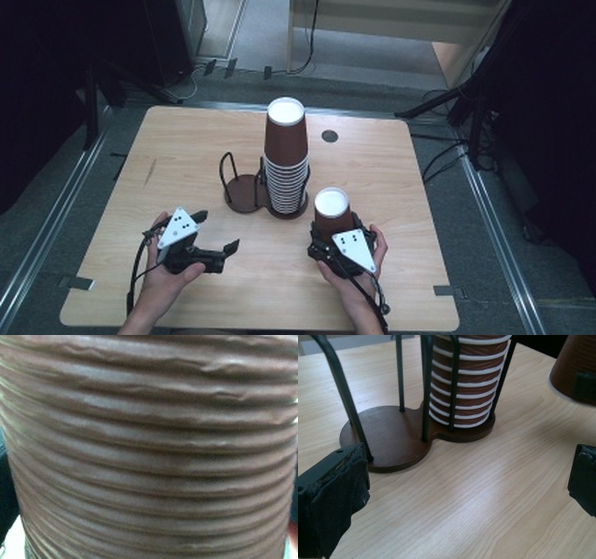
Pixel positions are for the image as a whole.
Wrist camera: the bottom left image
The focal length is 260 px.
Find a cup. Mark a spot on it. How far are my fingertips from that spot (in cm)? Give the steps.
Where the fingertips would meet: at (146, 430), depth ≈ 11.2 cm
Cup: at (148, 422), depth ≈ 4.4 cm
Forward = object depth - fingertip depth = 4.4 - 11.2 = -6.8 cm
Right of the fingertips ≈ -0.5 cm
Down from the fingertips ≈ -0.5 cm
Total distance = √(forward² + right² + down²) = √((-6.8)² + (-0.5)² + (-0.5)²) = 6.8 cm
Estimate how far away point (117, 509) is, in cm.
5.0
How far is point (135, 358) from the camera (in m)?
0.042
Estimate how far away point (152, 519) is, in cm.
5.0
